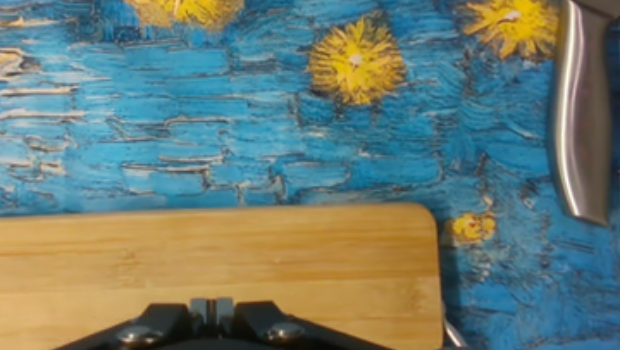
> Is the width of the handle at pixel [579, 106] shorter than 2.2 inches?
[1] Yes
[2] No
1
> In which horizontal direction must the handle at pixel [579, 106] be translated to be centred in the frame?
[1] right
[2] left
2
